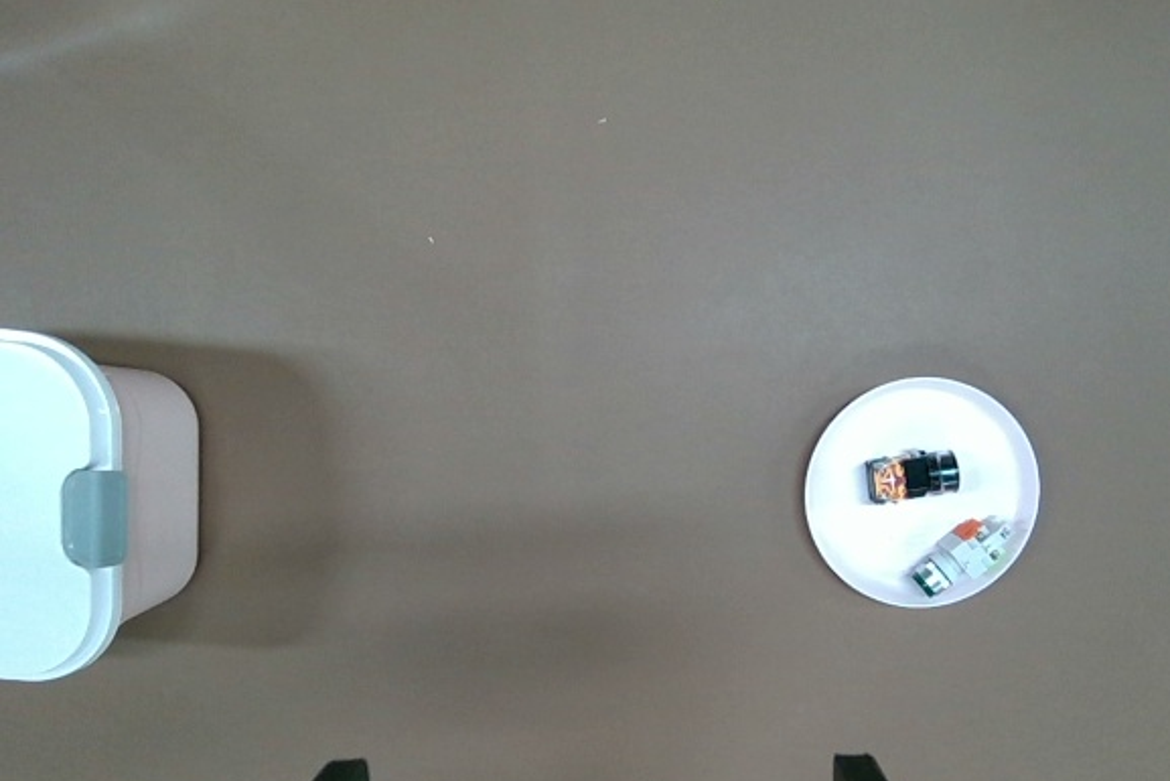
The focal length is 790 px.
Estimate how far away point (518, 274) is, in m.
0.636
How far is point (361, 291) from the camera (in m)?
0.644
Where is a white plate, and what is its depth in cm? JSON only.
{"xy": [872, 544], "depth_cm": 64.2}
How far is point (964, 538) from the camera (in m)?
0.617
